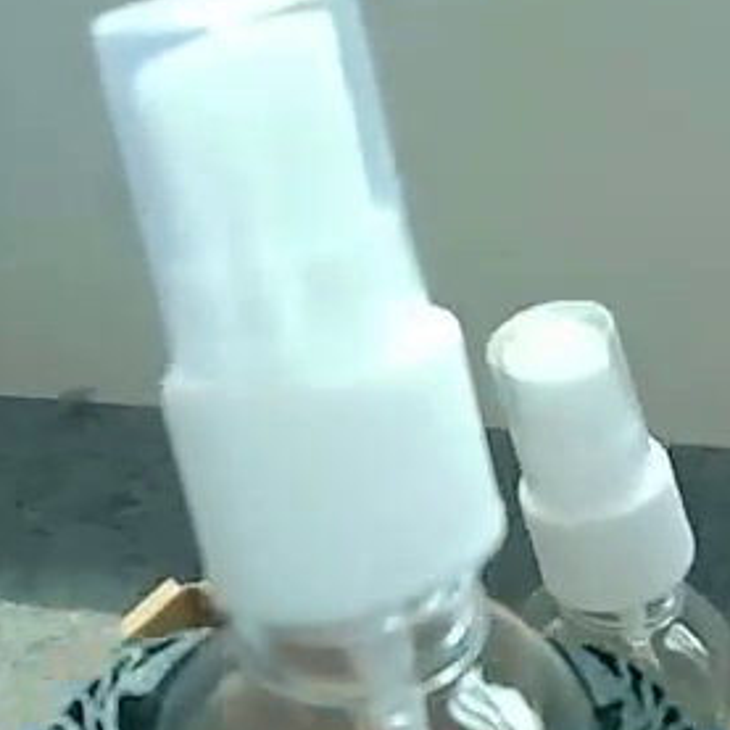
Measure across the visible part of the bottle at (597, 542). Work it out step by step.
True size ≈ 2.3 cm
Endpoints: (539, 565), (684, 510)
Size in pixels = √((684 - 539)² + (565 - 510)²) = 155 px
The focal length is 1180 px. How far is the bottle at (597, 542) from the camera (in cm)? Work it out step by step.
Depth = focal length · true size / size in pixels = 1180 · 2.3 / 155 = 17.5 cm
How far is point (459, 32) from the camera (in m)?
0.348
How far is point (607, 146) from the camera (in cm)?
35.4
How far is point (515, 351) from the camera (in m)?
0.161
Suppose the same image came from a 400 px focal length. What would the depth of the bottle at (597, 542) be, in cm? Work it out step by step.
Depth = focal length · true size / size in pixels = 400 · 2.3 / 155 = 5.9 cm
